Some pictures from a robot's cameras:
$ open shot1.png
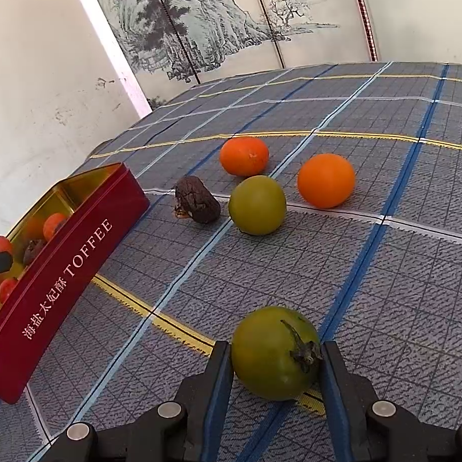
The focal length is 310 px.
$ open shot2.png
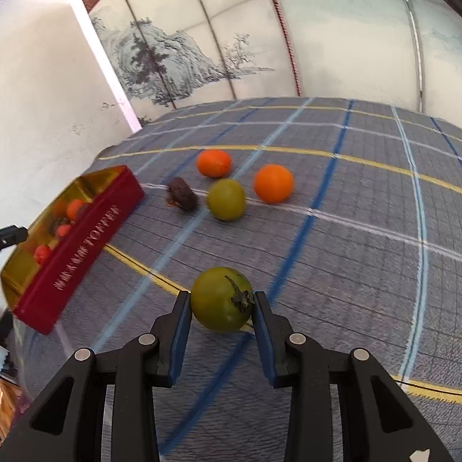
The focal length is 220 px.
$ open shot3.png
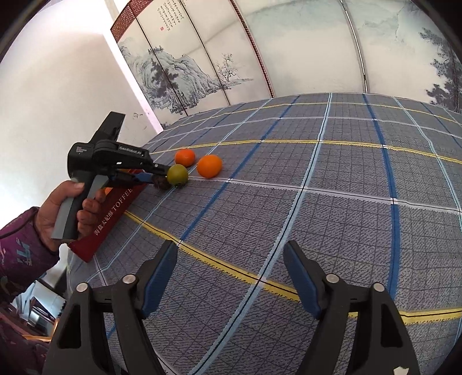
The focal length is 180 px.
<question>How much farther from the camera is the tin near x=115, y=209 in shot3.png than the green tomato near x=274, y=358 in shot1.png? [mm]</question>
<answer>194mm</answer>
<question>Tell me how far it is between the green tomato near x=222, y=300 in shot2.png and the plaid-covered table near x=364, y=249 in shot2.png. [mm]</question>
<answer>about 115mm</answer>
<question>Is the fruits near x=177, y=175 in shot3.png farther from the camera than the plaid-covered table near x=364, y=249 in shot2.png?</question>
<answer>yep</answer>
